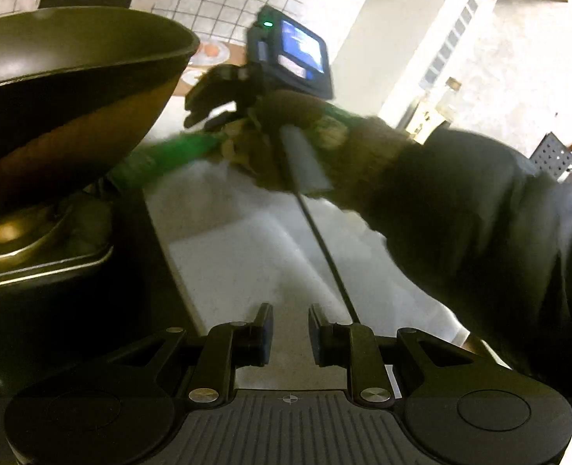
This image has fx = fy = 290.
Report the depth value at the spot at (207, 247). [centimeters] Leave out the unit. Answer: 25.8
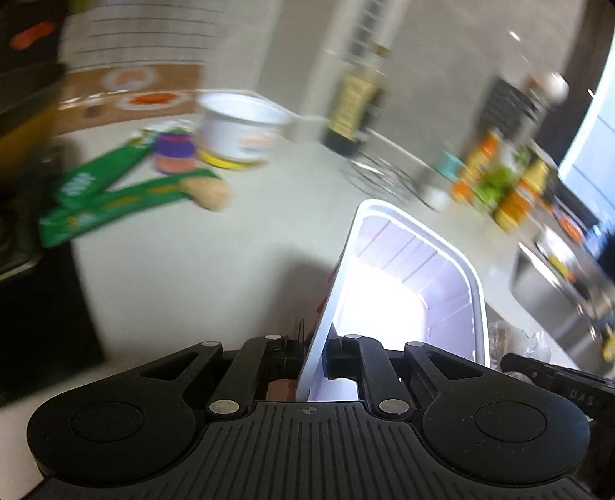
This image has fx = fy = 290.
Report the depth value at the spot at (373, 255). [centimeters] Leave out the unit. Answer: 24.4
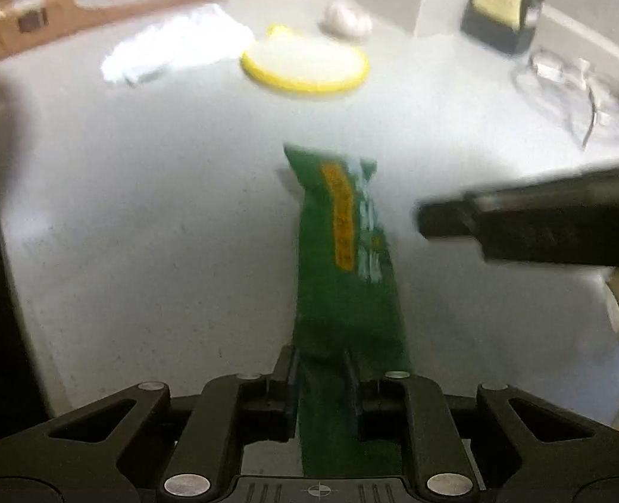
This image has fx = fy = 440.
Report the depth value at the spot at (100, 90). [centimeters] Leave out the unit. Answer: 32.8
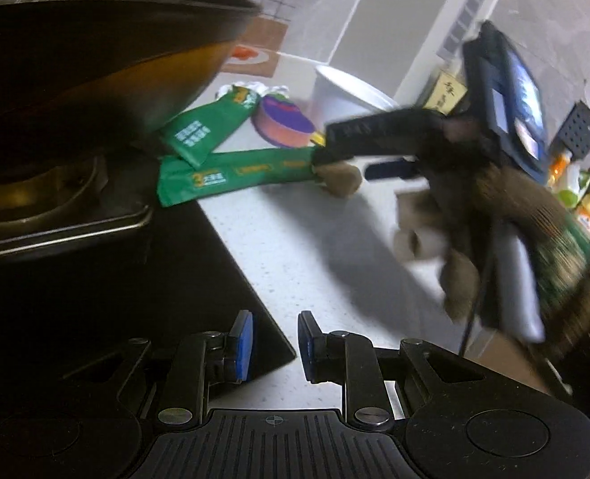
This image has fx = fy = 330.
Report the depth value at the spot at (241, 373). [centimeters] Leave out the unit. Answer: 10.0
